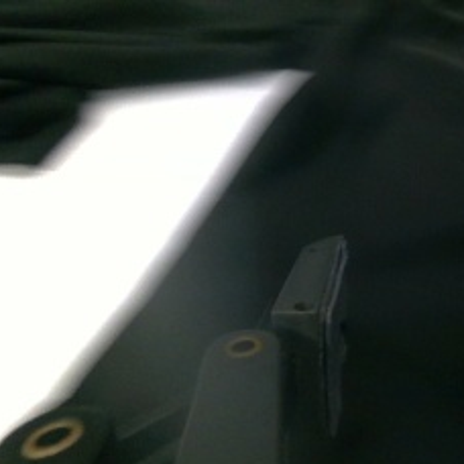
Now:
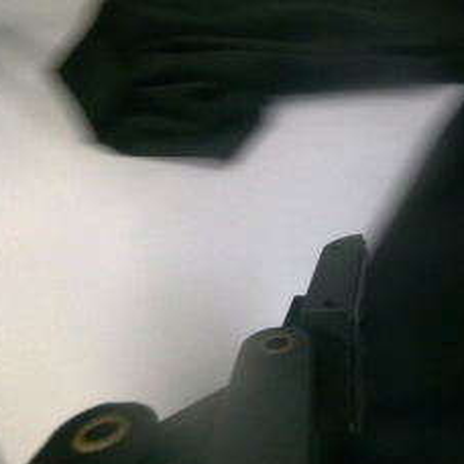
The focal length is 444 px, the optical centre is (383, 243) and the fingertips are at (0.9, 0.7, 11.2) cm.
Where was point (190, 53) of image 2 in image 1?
out of view
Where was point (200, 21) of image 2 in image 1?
out of view
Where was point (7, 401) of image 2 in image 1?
out of view
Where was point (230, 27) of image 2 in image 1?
[32, 16]
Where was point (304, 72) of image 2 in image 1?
[123, 64]
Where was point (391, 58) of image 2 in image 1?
[216, 44]
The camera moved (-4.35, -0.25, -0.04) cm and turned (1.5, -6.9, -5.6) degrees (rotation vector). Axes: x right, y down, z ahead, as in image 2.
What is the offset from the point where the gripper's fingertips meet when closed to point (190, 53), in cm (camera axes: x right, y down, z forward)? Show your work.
Match in image 1: out of view, so can't triangulate
Depth by eye ≈ 20.0 cm
Right of the camera ≈ -8.8 cm
Down from the camera ≈ -8.7 cm
From the fingertips = (right, down, depth) − fingertips = (-8.8, -8.7, 20.0) − (0.9, 0.7, 11.2) = (-9.7, -9.4, 8.8) cm
Is that point where the fingertips would close? no
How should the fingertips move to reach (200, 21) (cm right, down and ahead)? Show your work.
Match in image 1: out of view, so can't triangulate
Depth by eye ≈ 20.2 cm
Right of the camera = (x − centre x) × depth ÷ focal length = (200 − 383) × 20.2 ÷ 444 = -8.3 cm
Down from the camera = (y − centre y) × depth ÷ focal length = (21 − 243) × 20.2 ÷ 444 = -10.1 cm
From the fingertips = (right, down, depth) − fingertips = (-8.3, -10.1, 20.2) − (0.9, 0.7, 11.2) = (-9.2, -10.8, 9.0) cm
Is that point where the fingertips would close? no
